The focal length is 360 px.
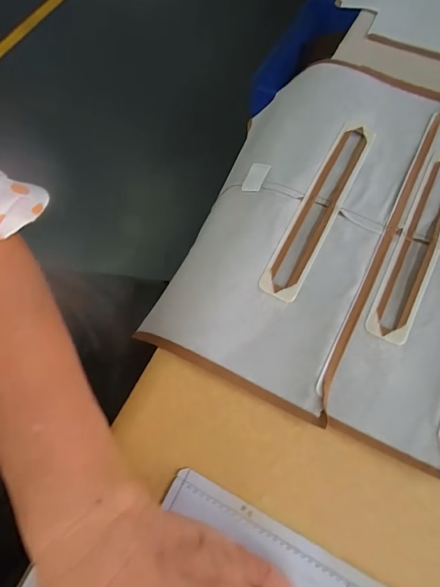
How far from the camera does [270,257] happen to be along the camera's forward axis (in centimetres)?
30.1

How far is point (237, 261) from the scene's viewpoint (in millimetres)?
305

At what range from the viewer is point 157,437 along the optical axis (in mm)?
260

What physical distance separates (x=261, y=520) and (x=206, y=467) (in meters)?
0.048

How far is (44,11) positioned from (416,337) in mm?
1878

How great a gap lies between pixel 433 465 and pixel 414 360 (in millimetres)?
71

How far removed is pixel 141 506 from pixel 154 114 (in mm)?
2053

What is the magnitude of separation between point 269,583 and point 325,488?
6.9cm

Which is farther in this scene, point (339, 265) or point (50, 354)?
point (339, 265)

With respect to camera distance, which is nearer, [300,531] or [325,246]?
[300,531]

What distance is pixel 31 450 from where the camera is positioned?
18.0 cm

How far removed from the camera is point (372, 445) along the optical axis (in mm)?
251

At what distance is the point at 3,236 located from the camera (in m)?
0.231

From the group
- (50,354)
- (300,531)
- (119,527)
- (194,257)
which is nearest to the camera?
(119,527)

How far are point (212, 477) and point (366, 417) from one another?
0.383 feet

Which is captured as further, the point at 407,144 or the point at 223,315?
the point at 407,144

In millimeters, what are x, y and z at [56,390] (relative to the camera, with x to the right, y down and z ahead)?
(-89, 53, 198)

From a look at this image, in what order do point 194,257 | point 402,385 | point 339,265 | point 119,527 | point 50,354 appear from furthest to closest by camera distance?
1. point 194,257
2. point 339,265
3. point 402,385
4. point 50,354
5. point 119,527

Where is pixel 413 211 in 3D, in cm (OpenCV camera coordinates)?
(16.9, -7.1, 31.1)

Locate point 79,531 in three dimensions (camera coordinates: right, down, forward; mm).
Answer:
(-66, 111, 169)

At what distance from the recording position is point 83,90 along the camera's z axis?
1.750 meters

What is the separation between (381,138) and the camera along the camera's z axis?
344 millimetres

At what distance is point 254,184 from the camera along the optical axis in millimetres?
331
